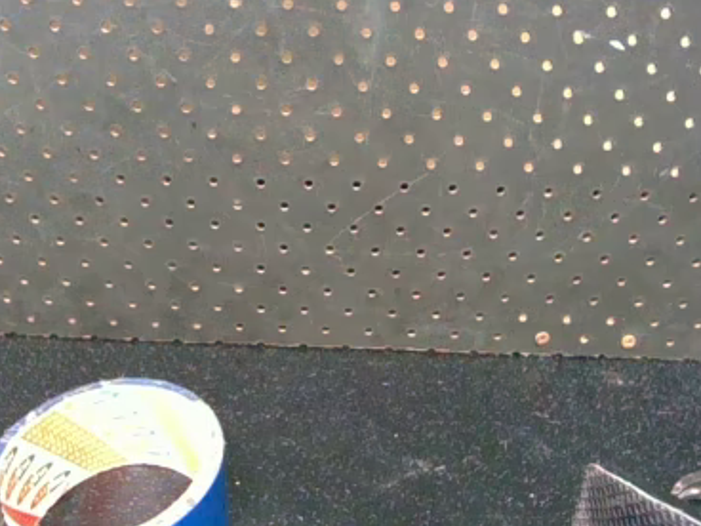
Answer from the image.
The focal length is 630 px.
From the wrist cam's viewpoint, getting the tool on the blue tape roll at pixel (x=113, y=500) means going down.
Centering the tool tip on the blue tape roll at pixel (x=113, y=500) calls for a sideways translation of 3.2 inches left.
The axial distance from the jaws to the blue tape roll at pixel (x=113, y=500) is 4.9 inches.
